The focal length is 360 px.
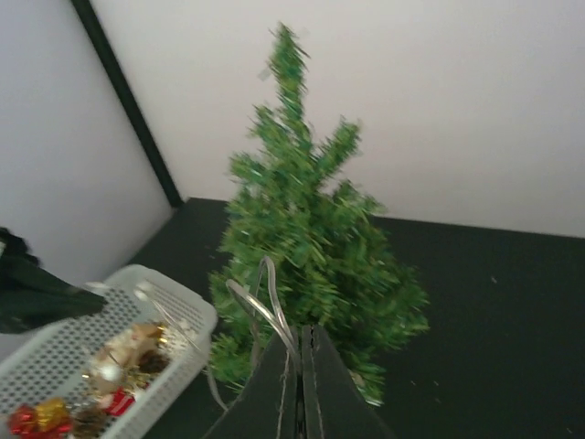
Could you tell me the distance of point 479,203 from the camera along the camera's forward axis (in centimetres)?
70.1

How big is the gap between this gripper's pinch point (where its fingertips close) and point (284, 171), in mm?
198

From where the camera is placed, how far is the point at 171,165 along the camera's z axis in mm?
1016

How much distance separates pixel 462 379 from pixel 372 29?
1.838ft

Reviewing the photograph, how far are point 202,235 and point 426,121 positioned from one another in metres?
0.573

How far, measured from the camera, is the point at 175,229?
944mm

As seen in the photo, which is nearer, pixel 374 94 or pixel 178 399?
pixel 178 399

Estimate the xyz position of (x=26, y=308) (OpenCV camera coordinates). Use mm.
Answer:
(-211, 71, 285)

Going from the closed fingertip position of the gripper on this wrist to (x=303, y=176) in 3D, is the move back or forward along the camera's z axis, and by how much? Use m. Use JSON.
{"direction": "forward", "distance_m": 0.184}

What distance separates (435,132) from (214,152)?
1.732 ft

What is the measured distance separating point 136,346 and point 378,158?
0.584 m

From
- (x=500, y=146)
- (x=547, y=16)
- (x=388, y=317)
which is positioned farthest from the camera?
(x=500, y=146)

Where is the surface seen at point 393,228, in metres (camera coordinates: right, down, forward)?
(0.228, 0.016, 0.780)

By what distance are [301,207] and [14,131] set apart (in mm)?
676

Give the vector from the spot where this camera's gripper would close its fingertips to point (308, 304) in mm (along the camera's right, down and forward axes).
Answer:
(14, 37, 207)

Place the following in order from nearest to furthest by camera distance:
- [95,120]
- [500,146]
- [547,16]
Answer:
[547,16] < [500,146] < [95,120]

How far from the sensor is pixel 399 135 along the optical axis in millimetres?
681

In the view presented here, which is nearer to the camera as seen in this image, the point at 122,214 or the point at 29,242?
the point at 29,242

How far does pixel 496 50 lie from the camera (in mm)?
534

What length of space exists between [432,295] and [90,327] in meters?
0.618

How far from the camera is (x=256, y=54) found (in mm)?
696

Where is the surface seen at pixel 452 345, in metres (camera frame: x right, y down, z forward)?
(0.255, 0.194, 0.552)

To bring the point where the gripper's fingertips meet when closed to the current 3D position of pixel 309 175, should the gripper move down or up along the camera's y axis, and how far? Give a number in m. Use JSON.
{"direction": "up", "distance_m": 0.069}

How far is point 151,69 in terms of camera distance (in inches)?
32.45

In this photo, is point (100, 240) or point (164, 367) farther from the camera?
point (100, 240)

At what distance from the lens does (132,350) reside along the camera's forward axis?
24.84 inches

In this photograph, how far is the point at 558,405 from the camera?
46.3cm
